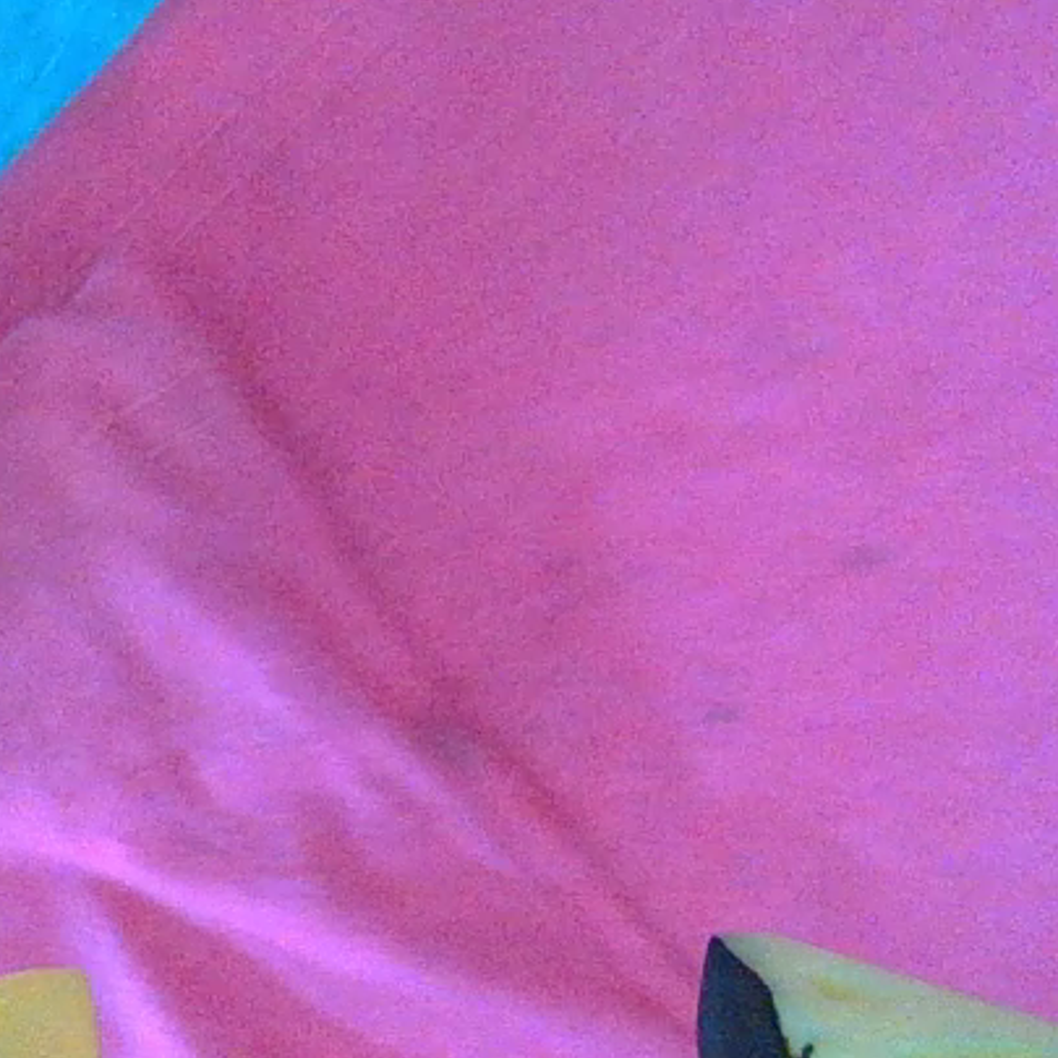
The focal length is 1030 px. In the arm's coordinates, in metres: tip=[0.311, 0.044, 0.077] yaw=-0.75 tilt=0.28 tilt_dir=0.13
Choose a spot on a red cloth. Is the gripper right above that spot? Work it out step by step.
Red cloth: at (508, 492)
Going straight down, the gripper lands at: (317, 735)
Error right in the picture ≈ 0.030 m
Error up in the picture ≈ 0.036 m
Picture right, in the arm's axes = (cos(yaw), sin(yaw)) = (cos(-0.75), sin(-0.75)) = (0.732, -0.682)
Picture up, in the arm's axes = (-sin(yaw), cos(yaw)) = (0.682, 0.732)
Move = error right × picture right + error up × picture up = 0.030 × (0.732, -0.682) + 0.036 × (0.682, 0.732) = (0.047, 0.006) m
New position = tip + move = (0.311, 0.044) + (0.047, 0.006) = (0.358, 0.050) m
Distance to move = √(0.047² + 0.006²) = 0.047 m
Lined up (within 0.02 m)? 0.047 ≥ 0.02, so no
